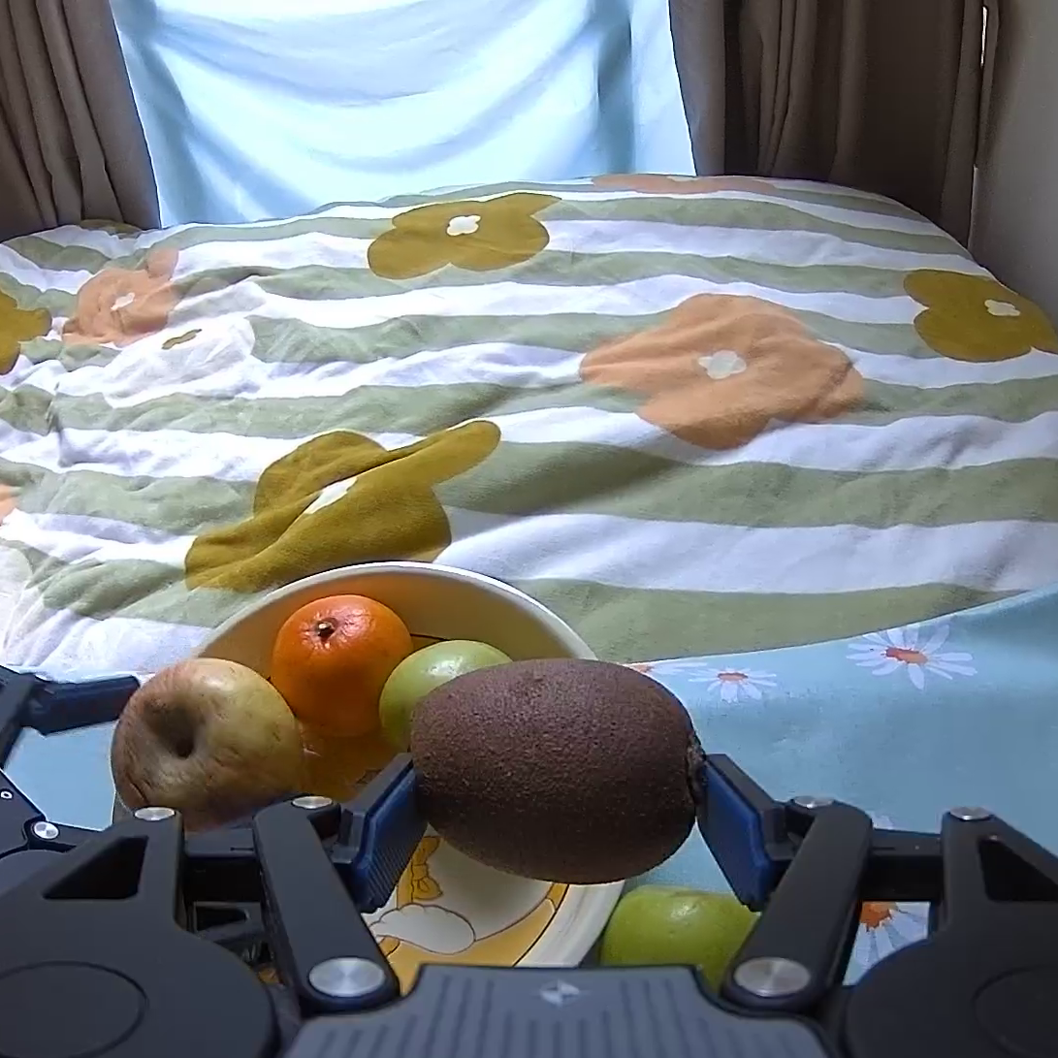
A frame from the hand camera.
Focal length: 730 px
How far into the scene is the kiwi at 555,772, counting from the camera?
Roughly 122 mm from the viewpoint.

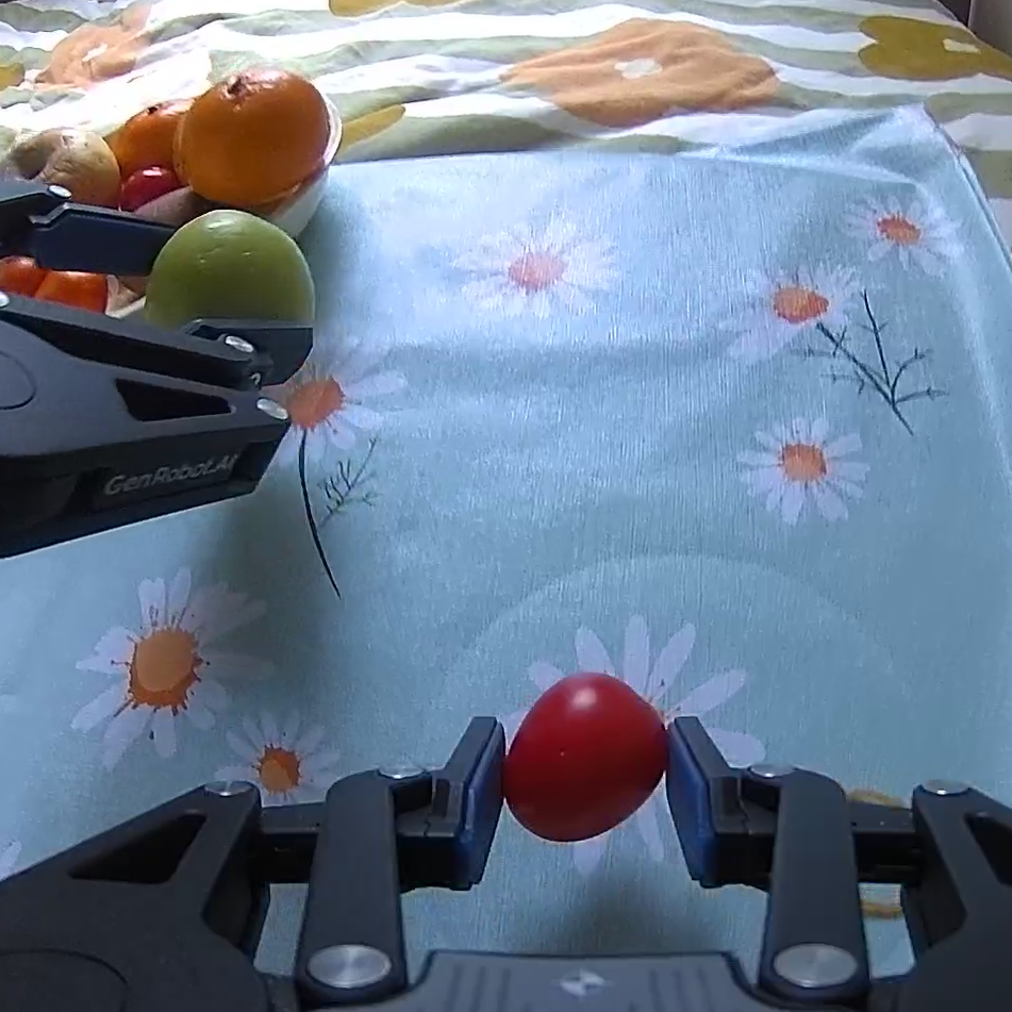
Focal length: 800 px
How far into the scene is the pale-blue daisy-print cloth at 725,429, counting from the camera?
Roughly 245 mm from the viewpoint.

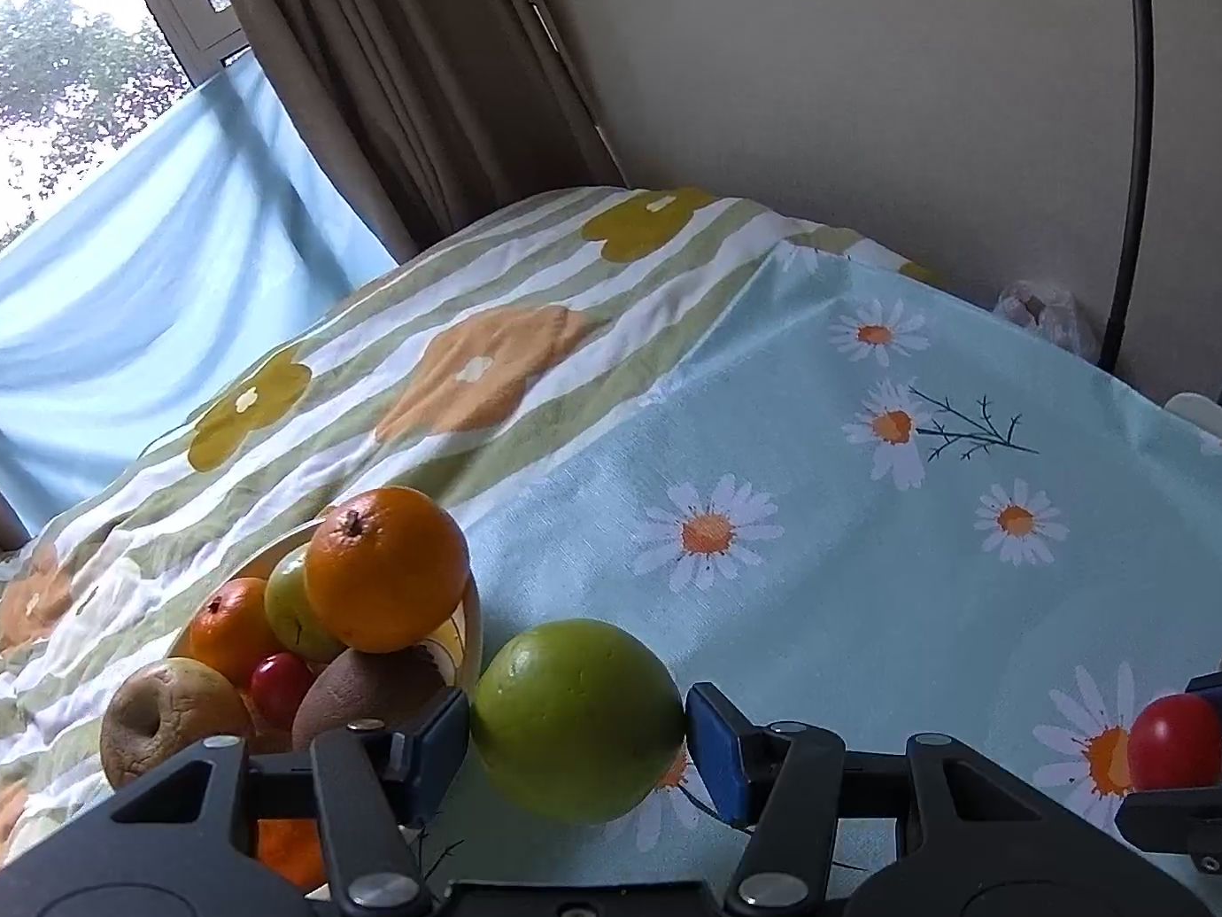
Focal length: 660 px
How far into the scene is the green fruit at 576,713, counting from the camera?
Roughly 143 mm from the viewpoint.

